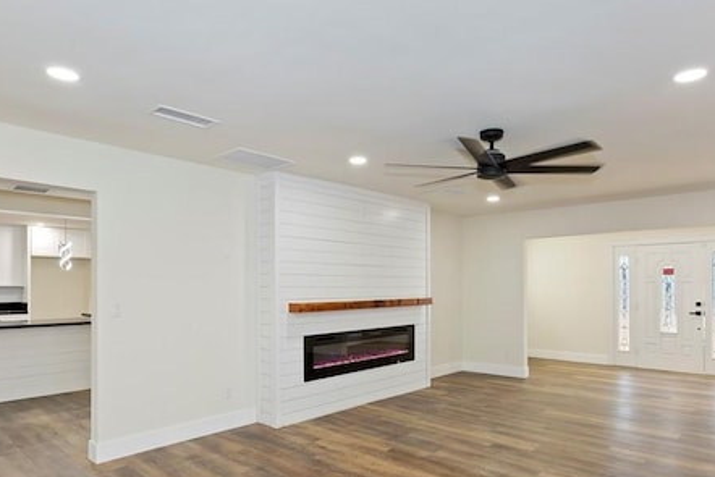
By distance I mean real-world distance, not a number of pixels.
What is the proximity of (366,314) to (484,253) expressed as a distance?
295cm

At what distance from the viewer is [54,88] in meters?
2.93

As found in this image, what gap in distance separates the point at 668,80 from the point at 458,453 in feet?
10.2

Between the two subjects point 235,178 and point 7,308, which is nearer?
point 235,178

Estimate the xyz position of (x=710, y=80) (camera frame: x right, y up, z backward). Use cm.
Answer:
(197, 87, -281)

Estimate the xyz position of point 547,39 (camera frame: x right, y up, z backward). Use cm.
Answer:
(89, 92, -238)

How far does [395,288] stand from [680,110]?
3849mm

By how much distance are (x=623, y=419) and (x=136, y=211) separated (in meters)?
5.31

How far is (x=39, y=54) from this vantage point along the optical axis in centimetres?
251

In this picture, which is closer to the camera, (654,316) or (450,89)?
(450,89)

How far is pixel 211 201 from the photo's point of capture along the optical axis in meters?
4.88

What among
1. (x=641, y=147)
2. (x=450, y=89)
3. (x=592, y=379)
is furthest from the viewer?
(x=592, y=379)

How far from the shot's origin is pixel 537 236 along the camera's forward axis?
7519 millimetres

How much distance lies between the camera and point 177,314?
14.8 ft

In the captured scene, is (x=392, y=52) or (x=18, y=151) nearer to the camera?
(x=392, y=52)

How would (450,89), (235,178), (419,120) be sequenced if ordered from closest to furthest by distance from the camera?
1. (450,89)
2. (419,120)
3. (235,178)

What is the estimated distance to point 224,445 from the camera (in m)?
4.24

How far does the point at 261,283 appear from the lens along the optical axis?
5.06 m

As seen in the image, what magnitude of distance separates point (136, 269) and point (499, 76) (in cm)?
330

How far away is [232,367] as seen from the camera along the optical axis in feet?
16.0

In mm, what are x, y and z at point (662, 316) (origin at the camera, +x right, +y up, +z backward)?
(5142, -1327, -8142)

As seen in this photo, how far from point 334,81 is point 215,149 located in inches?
69.8

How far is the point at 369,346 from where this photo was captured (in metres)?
6.06
